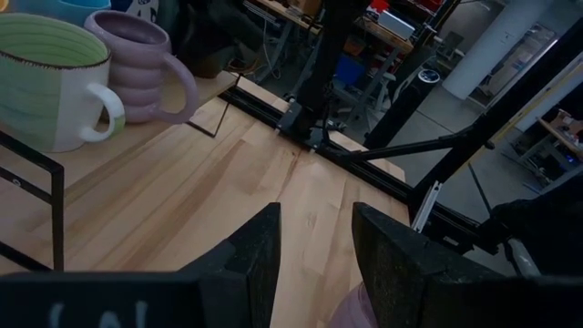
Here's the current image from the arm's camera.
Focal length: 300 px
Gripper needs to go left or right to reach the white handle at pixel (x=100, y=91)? left
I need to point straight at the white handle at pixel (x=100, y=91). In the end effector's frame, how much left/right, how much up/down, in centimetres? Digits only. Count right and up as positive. -17.6, 3.0
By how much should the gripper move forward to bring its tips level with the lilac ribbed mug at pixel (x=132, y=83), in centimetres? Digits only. 24.0
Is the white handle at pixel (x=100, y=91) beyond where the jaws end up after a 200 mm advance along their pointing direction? no
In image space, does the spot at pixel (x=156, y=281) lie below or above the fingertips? below
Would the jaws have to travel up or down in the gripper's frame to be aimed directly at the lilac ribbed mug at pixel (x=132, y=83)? up
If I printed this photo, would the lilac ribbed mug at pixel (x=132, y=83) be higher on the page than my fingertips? yes
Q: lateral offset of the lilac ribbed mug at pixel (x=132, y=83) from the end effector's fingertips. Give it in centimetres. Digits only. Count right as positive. -19.0
